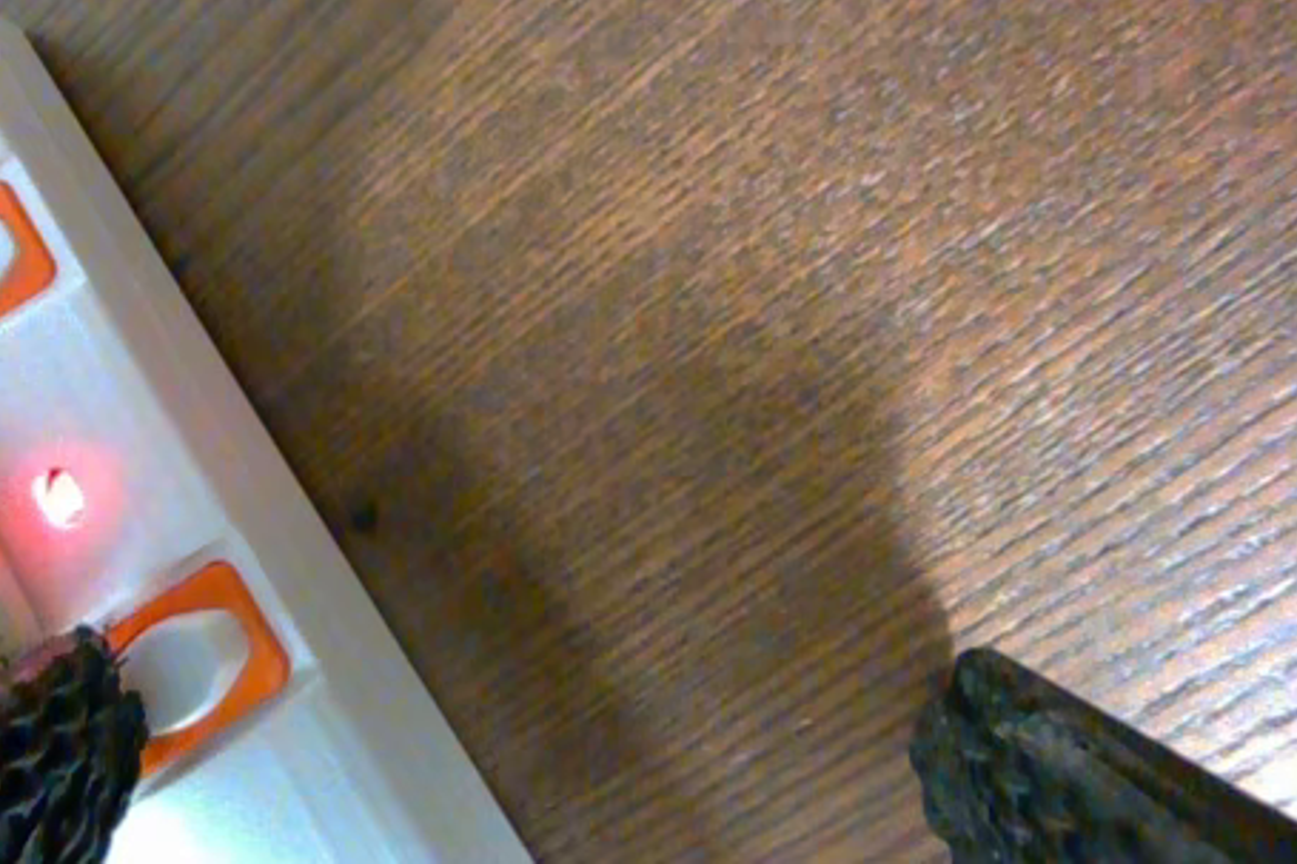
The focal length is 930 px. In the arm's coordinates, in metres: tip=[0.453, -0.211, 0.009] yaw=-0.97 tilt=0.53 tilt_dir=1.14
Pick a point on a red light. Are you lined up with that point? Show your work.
Red light: at (52, 489)
Where the gripper would land: (579, 637)
Error right in the picture ≈ -0.055 m
Error up in the picture ≈ 0.019 m
Picture right, in the arm's axes = (cos(yaw), sin(yaw)) = (cos(-0.97), sin(-0.97)) = (0.565, -0.825)
Picture up, in the arm's axes = (-sin(yaw), cos(yaw)) = (0.825, 0.565)
Move = error right × picture right + error up × picture up = -0.055 × (0.565, -0.825) + 0.019 × (0.825, 0.565) = (-0.015, 0.056) m
New position = tip + move = (0.453, -0.211) + (-0.015, 0.056) = (0.438, -0.155) m
Distance to move = √((-0.015)² + 0.056²) = 0.058 m
Lined up (within 0.02 m)? 0.058 ≥ 0.02, so no
